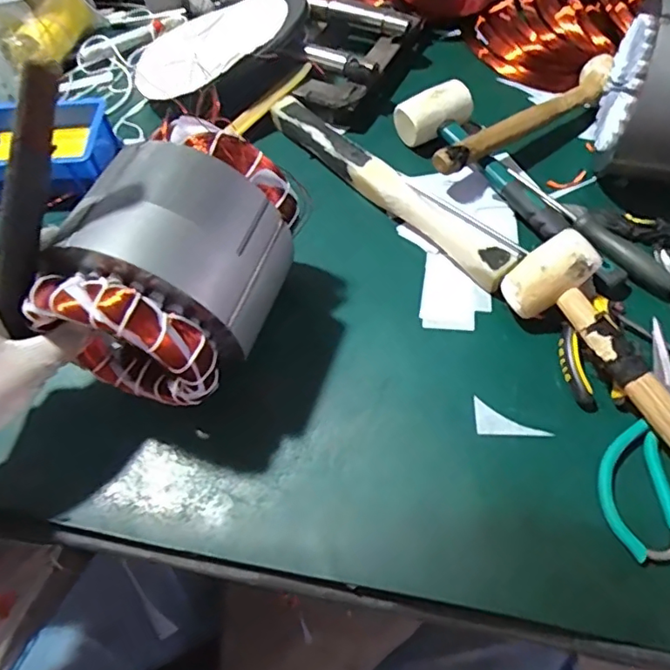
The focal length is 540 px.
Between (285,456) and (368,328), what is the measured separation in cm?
13.3

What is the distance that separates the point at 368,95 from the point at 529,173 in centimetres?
19.9

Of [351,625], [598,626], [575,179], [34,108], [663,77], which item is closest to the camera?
[34,108]

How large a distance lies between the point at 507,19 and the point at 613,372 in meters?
0.505

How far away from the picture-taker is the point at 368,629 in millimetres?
1012

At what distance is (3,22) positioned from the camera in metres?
0.589

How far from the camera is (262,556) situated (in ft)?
1.237

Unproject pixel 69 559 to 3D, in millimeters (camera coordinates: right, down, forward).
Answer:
(-327, 276, 672)

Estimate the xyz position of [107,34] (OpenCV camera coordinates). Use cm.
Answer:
(-28.1, -37.2, 66.1)

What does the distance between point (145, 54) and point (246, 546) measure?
0.588 metres

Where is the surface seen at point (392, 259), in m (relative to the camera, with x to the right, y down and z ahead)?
(0.055, -0.072, 0.507)

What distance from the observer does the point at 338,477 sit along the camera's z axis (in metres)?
0.409

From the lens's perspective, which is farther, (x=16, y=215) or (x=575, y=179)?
(x=575, y=179)

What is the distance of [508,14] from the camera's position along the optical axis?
0.665m

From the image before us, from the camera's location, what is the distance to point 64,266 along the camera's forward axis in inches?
13.86

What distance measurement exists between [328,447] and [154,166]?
0.790ft

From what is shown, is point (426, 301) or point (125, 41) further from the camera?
point (125, 41)

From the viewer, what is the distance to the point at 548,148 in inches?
22.56

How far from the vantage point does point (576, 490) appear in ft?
1.263

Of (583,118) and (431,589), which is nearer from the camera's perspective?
(431,589)

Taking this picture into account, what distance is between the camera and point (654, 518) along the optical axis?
1.214ft

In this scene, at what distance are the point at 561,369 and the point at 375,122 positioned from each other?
35.2cm

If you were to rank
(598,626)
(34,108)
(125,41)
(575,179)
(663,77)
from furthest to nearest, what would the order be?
(125,41), (575,179), (663,77), (598,626), (34,108)
